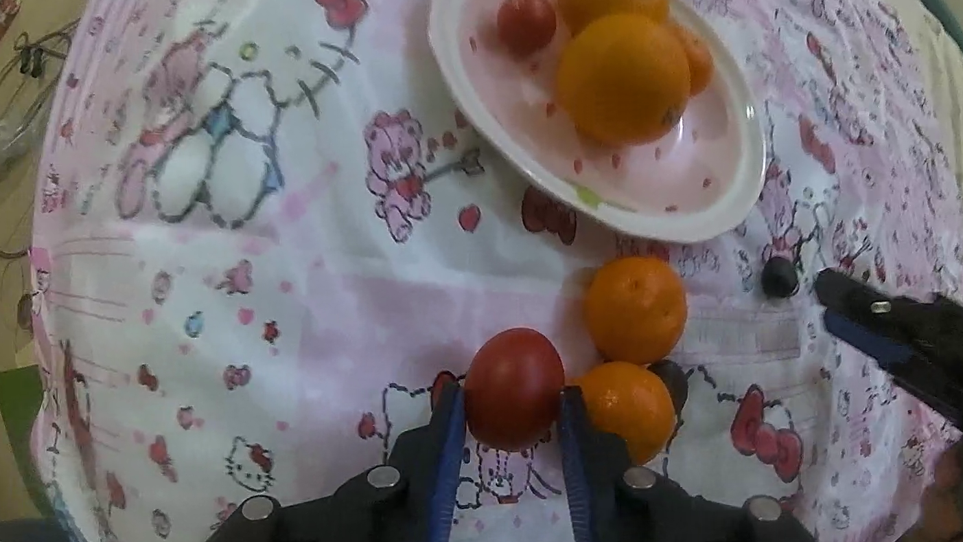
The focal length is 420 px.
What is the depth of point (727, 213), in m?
0.185
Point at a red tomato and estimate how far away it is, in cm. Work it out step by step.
Pixel: (515, 375)
Edge pixels: (499, 449), (526, 328)
Size in pixels = sqrt((526 - 499)^2 + (449 - 328)^2) = 124 px
Real size: about 3.9 cm
Distance from the camera = focal length * real size / size in pixels = 420 * 3.9 / 124 = 13.2 cm
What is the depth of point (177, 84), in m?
0.114
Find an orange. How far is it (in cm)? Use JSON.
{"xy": [622, 77], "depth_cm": 15.2}
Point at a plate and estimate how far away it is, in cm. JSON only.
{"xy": [687, 185], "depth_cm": 20.4}
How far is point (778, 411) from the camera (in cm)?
19.4
